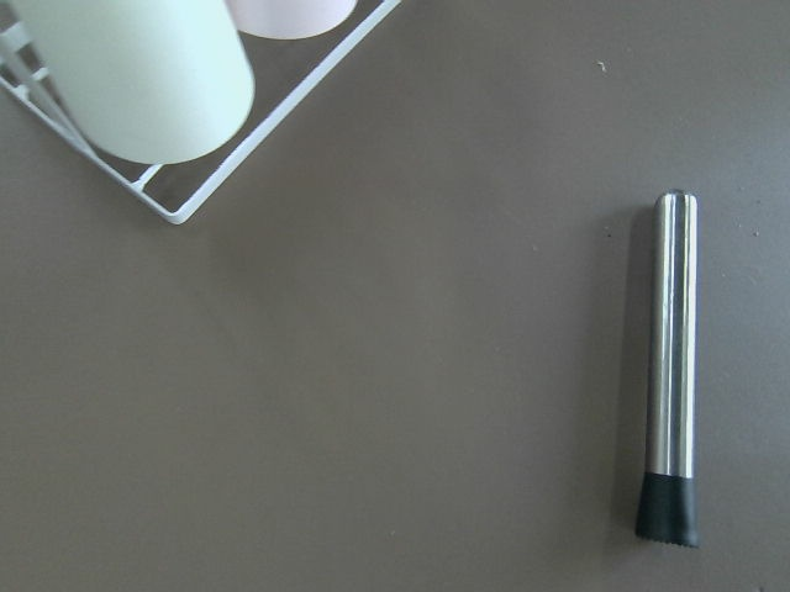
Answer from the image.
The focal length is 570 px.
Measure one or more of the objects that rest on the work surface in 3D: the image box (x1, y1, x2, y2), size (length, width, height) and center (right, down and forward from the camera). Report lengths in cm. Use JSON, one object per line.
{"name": "stainless steel muddler", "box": [636, 190, 699, 546], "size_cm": [20.3, 2.7, 2.5], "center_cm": [16.0, 3.5, 33.6]}

